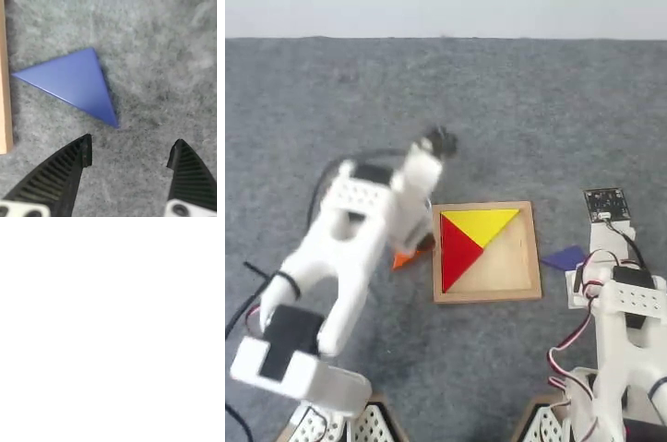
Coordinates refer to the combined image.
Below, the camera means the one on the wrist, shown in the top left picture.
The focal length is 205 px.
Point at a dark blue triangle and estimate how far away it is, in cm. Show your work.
Location: (71, 83)
Opposite edges: (64, 101), (92, 47)
Size in pixels = √((92 - 64)² + (101 - 47)²) = 61 px
Real size ≈ 3.4 cm
Distance from the camera = focal length · real size / size in pixels = 205 · 3.4 / 61 = 11.4 cm
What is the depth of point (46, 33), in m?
0.121
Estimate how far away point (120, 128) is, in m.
0.131
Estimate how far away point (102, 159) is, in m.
0.135
